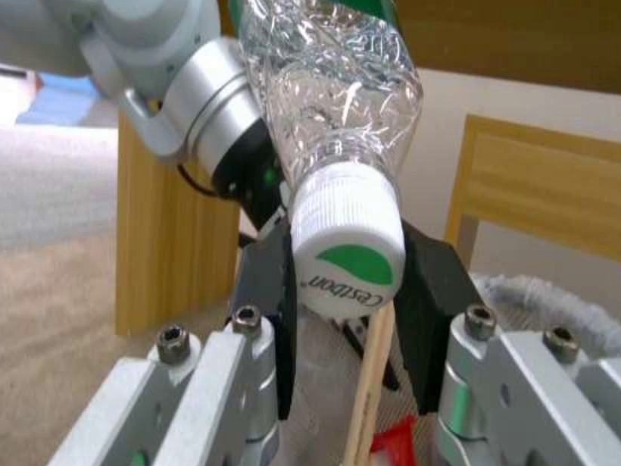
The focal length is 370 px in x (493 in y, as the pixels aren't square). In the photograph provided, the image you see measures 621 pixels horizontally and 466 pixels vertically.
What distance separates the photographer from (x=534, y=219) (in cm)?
42.2

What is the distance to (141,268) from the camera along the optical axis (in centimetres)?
87.0

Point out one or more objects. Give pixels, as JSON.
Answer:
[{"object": "wooden stick", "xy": [371, 395]}]

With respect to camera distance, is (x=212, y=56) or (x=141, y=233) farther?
(x=141, y=233)

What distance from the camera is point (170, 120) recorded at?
0.299 meters

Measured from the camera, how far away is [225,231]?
3.605 ft

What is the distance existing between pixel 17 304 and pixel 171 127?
0.902m

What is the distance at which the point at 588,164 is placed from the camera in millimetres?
390

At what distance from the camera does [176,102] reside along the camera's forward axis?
290 mm

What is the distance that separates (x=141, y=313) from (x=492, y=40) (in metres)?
0.892

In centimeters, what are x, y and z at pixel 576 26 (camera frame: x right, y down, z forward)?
(44.6, -25.9, 61.9)

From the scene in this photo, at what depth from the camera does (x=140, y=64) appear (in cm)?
28.3

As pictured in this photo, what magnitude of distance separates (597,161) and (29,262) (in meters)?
1.353

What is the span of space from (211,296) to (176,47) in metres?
0.881

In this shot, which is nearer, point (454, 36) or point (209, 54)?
point (209, 54)

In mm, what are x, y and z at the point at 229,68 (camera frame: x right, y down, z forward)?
(-64, -96, 287)

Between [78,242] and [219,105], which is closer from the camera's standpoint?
[219,105]

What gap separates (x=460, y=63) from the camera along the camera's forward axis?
0.777 meters
